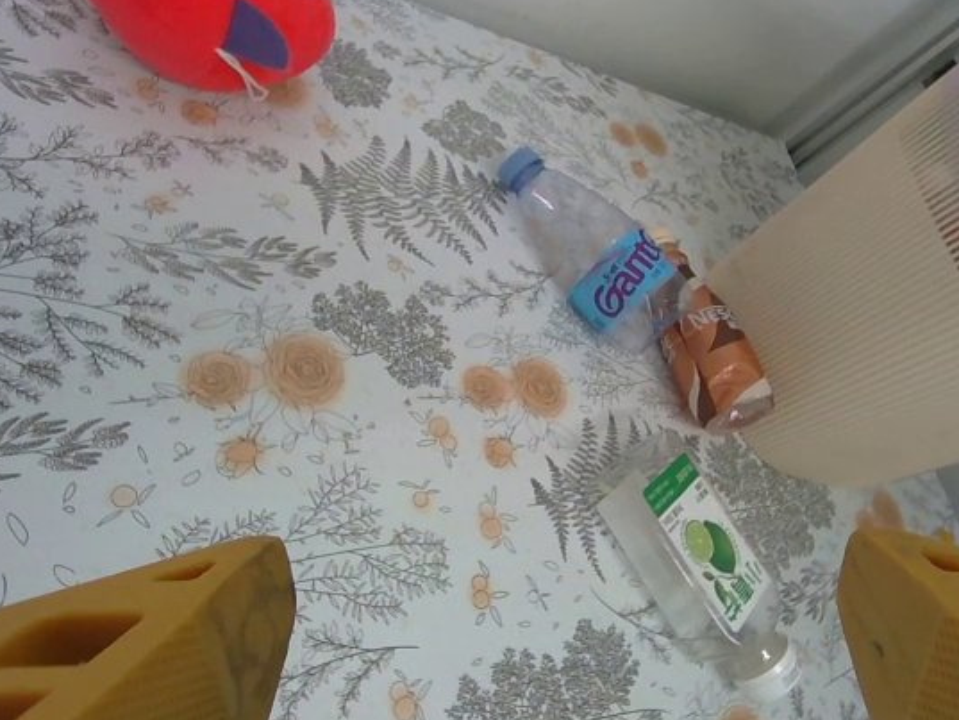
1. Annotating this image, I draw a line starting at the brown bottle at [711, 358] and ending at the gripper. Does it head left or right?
left
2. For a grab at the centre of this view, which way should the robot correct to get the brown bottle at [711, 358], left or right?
right
